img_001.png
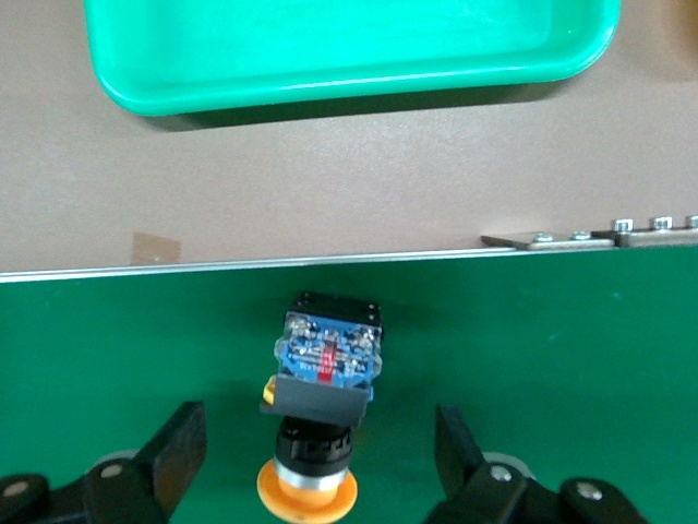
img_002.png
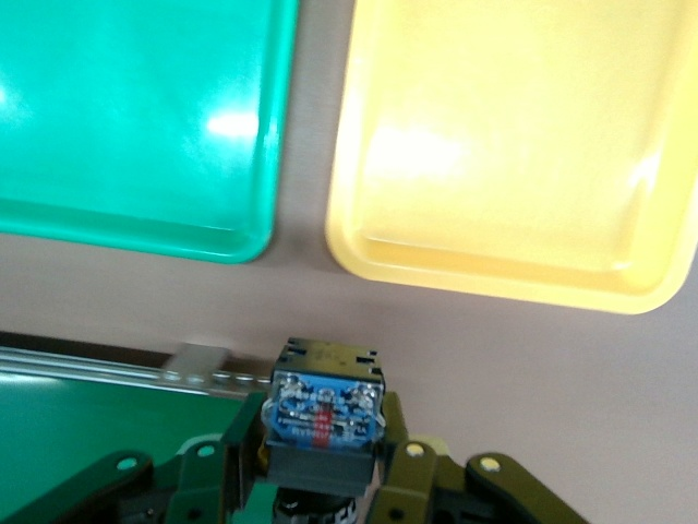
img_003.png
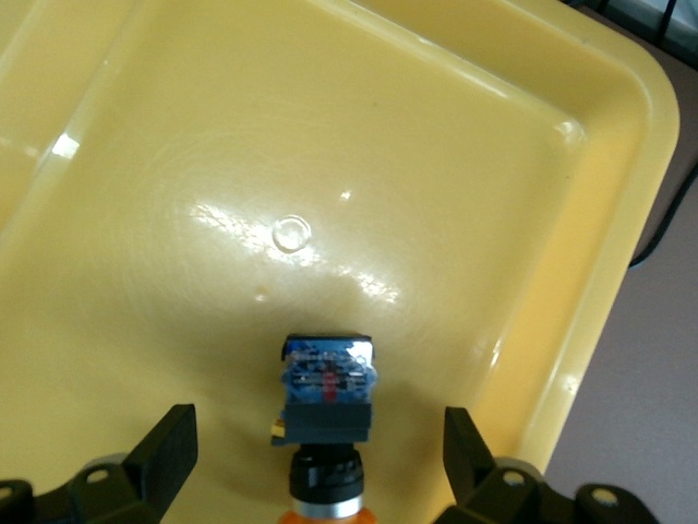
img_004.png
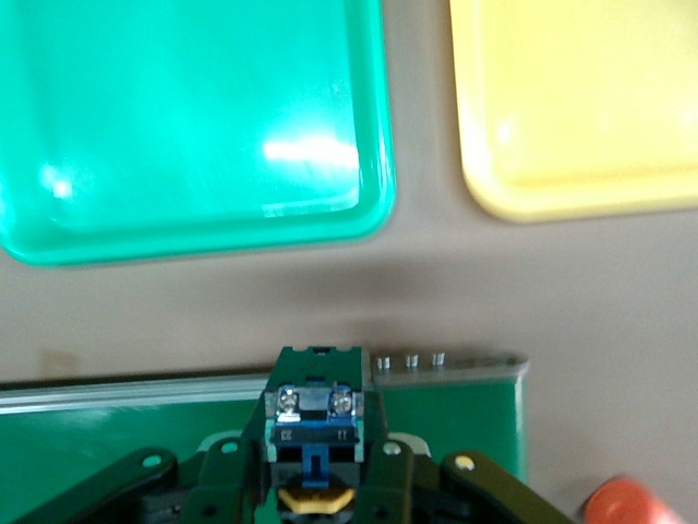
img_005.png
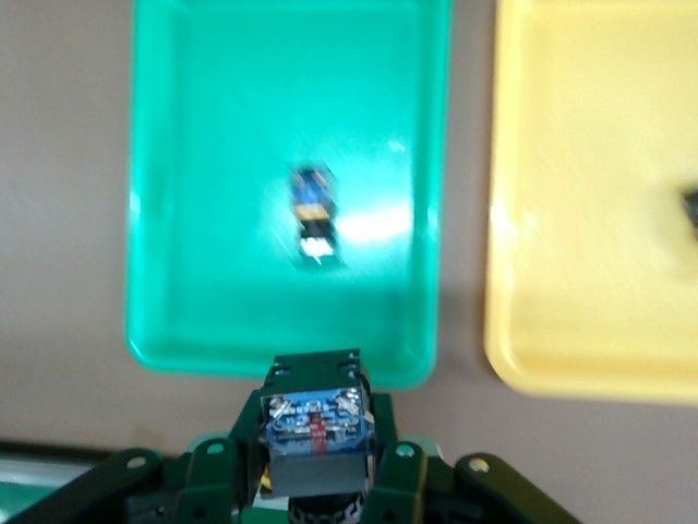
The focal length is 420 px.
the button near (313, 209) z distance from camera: 31.6 centimetres.
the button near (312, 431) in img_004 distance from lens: 12.0 centimetres.
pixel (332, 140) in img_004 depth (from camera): 26.8 centimetres.
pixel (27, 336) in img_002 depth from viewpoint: 32.2 centimetres.
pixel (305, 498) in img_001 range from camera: 14.6 centimetres.
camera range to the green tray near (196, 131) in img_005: 36.1 centimetres.
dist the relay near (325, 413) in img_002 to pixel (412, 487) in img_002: 4.0 centimetres.
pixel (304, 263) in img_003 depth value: 18.8 centimetres.
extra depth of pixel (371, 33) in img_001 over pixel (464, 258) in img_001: 5.4 centimetres.
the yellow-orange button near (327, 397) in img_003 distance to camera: 16.0 centimetres.
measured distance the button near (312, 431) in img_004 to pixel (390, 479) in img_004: 2.8 centimetres.
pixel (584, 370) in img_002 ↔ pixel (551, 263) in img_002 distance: 9.7 centimetres.
